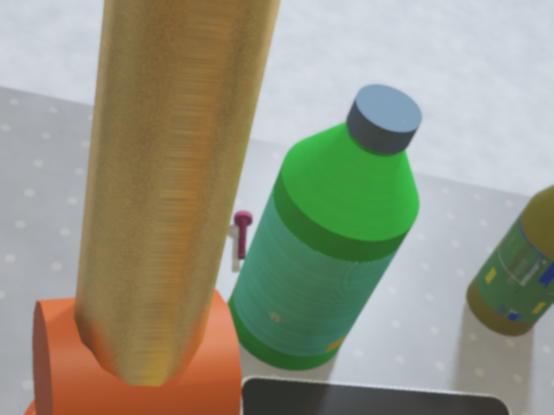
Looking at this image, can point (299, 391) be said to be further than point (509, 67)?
No

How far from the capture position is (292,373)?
439mm

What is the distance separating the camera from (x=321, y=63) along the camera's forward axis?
1.99 meters

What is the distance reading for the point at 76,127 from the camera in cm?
51.8

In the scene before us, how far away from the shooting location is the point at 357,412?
42.4 cm

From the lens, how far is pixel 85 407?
0.902 feet

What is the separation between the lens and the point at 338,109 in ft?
6.18

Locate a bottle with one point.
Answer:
(328,233)

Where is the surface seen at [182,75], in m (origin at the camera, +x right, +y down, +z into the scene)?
(-0.024, -0.034, 0.211)

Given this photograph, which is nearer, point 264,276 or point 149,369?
point 149,369

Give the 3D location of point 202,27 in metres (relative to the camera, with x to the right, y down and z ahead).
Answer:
(-0.018, -0.044, 0.204)

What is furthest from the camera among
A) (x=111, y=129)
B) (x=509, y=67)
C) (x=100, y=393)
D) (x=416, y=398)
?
(x=509, y=67)

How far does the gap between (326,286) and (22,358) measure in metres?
0.15

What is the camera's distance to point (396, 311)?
0.49 m

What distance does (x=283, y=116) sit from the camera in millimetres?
1815

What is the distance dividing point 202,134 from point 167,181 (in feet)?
0.06

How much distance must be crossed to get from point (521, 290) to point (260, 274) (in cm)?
16.0

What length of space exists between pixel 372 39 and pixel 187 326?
192.2cm
